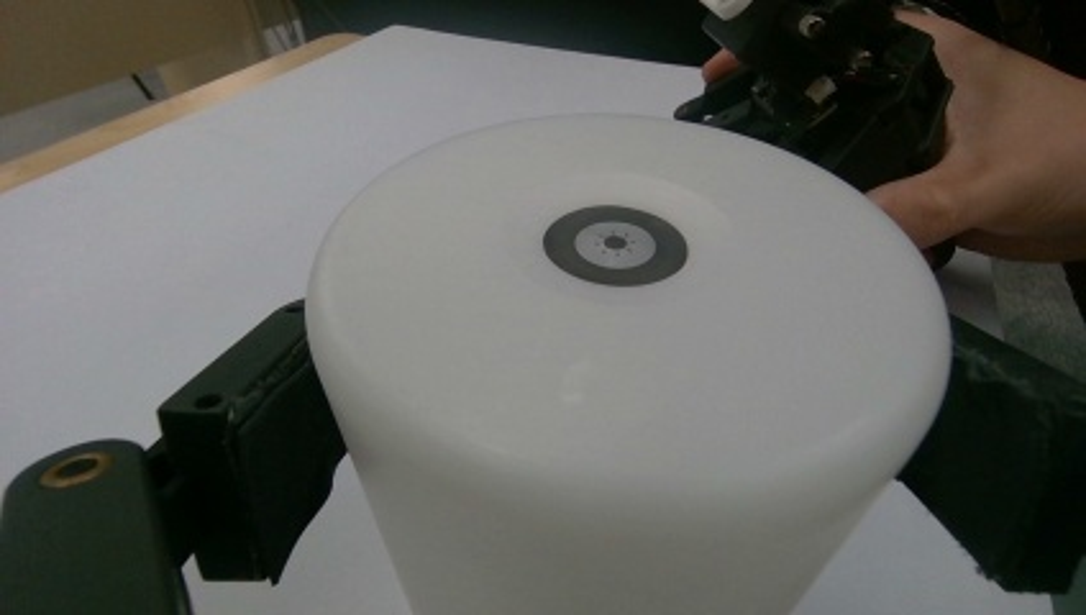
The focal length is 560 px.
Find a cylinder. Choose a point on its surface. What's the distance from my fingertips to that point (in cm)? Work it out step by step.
Where the fingertips would meet: pixel (592, 318), depth: about 11.2 cm
Cylinder: pixel (615, 385), depth: about 5.4 cm
Ahead = object depth - fingertip depth = 5.4 - 11.2 = -5.8 cm
Right of the fingertips: about -0.3 cm
Down from the fingertips: about 0.6 cm
Distance = sqrt(ahead^2 + right^2 + down^2) = sqrt((-5.8)^2 + (-0.3)^2 + 0.6^2) = 5.8 cm
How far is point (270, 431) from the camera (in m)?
0.070
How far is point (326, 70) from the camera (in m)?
0.465
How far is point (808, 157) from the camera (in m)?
0.181
